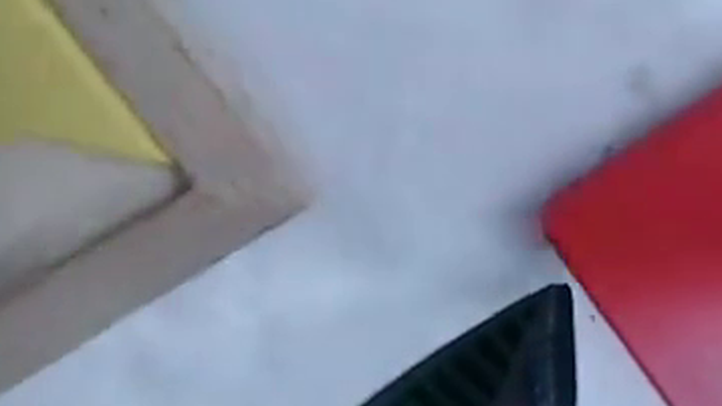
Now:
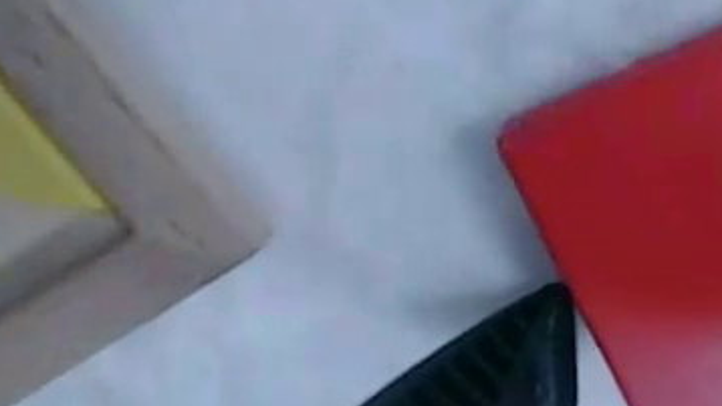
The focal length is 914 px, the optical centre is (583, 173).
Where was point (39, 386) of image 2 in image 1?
[81, 342]
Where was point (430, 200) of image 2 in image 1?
[475, 162]
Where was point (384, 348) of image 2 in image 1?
[423, 309]
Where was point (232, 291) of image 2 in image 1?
[279, 249]
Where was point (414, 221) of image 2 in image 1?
[459, 182]
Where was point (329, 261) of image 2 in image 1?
[375, 220]
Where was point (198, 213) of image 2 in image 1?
[253, 169]
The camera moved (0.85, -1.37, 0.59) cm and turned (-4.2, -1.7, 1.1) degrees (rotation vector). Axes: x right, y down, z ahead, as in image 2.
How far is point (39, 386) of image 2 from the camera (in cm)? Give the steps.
Same point in image 1: (81, 342)
Lens distortion: small
Corrected for the turn = (81, 342) rotated by (4.2, 1.7, -1.1) degrees = (124, 281)
Disparity in y = 281 − 386 = -105 px
Pixels from centre = 281 − 173 = 108 px
Depth = (focal length × move down − pixels from centre × move ahead) / disparity = (914 × (-1.37) − 108 × 0.59) / (-105) = (-1252.18 − 63.72) / (-105) = -1315.9 / (-105) = 12.5 cm
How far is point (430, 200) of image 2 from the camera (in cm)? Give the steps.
Same point in image 1: (475, 162)
Lens distortion: small
Corrected for the turn = (475, 162) rotated by (4.2, 1.7, -1.1) degrees = (501, 97)
Disparity in y = 97 − 200 = -103 px
Pixels from centre = 97 − 173 = -76 px
Depth = (focal length × move down − pixels from centre × move ahead) / disparity = (914 × (-1.37) − (-76) × 0.59) / (-103) = (-1252.18 − (-44.84)) / (-103) = -1207.34 / (-103) = 11.7 cm
